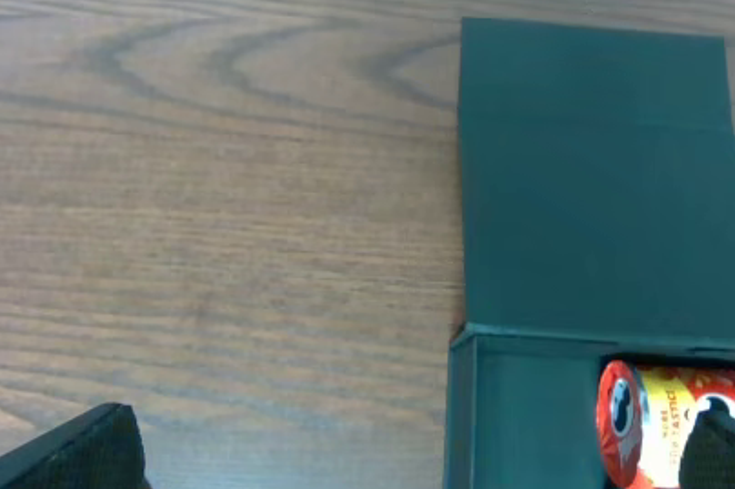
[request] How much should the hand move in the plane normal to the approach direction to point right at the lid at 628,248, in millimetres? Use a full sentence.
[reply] To line the gripper up with the lid at 628,248 in its own frame, it should move 128 mm to the right and 88 mm down.
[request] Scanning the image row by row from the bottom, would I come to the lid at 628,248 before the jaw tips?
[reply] No.
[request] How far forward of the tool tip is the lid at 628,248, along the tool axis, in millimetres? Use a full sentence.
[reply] The remaining forward travel before the fingers are even with the lid at 628,248 is 232 mm.
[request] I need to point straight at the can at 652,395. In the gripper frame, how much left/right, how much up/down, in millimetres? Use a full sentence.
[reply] In the tool frame, pointing the fingers straight at the can at 652,395 calls for a shift of 130 mm to the right and 144 mm down.
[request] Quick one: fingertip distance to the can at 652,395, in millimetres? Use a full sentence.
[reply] The Euclidean distance from the gripper fingertips to the can at 652,395 is 259 mm.
